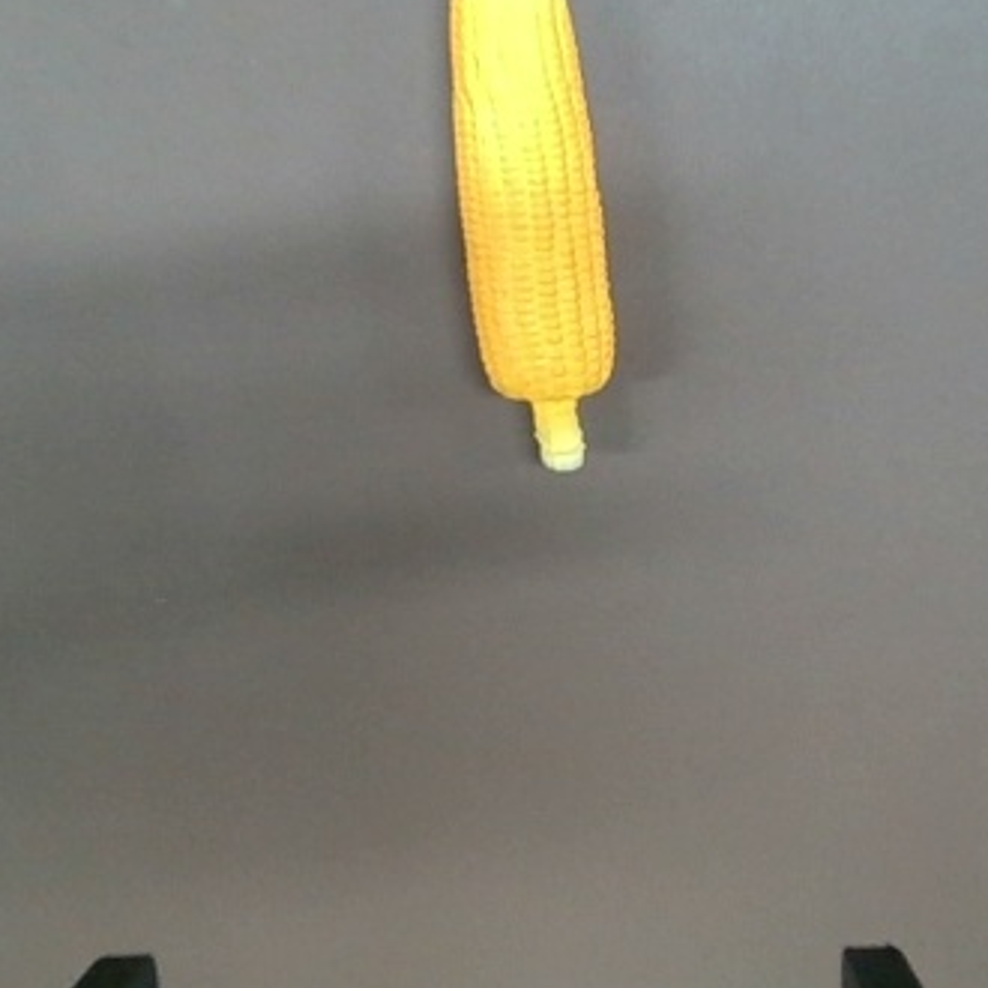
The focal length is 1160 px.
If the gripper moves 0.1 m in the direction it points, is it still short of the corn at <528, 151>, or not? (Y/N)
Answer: Y
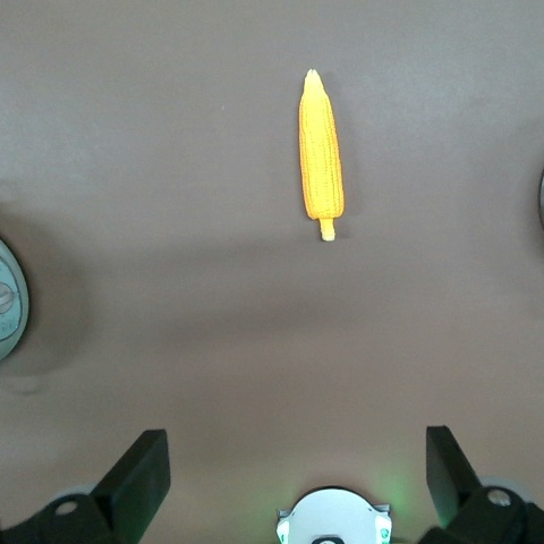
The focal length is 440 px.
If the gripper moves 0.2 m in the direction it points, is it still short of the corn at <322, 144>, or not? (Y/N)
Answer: Y
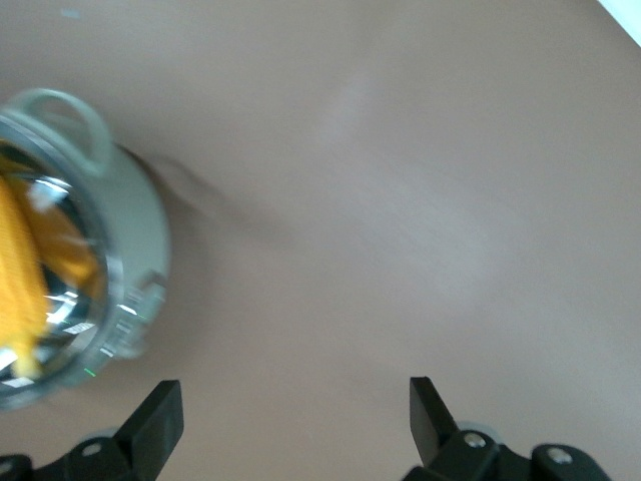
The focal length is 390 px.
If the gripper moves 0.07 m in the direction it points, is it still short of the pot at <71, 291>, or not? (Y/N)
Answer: Y
